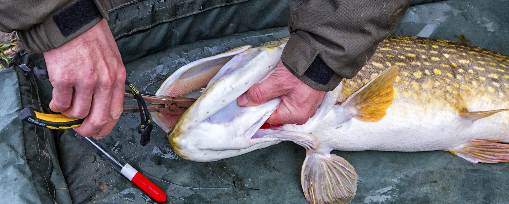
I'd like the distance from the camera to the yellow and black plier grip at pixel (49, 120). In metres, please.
I'd estimate 0.276 m.

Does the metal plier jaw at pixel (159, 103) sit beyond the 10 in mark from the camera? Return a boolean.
True

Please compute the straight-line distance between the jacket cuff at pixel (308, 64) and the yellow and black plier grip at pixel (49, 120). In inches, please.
They're about 8.9 in apart.

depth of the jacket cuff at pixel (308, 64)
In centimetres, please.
It's 31.6 cm away.

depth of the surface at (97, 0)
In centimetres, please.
Depth: 27.4 cm.

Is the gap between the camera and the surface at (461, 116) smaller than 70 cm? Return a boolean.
True

